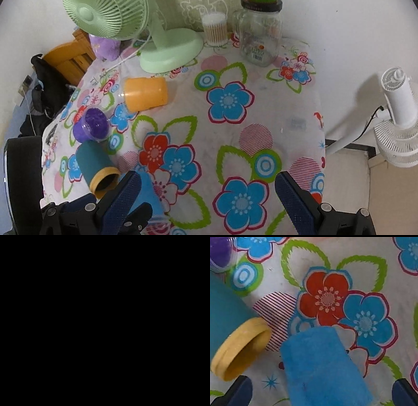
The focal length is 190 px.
Compared to the blue cup near (325,381), how much farther from the lens is the point at (237,273)?
a: 3 inches
b: 6 inches
Answer: a
Say how far the floral tablecloth near (409,303) is from the blue cup near (325,381).
a: 6 inches
b: 13 inches
c: 3 inches
d: 1 inch
Answer: a
What's the straight distance from the point at (309,393) over to the point at (342,248)?
a: 2 inches
b: 1 inch
c: 3 inches
d: 7 inches
Answer: d
Find the depth of the floral tablecloth near (409,303).
a: 4 inches
b: 8 inches
Answer: b
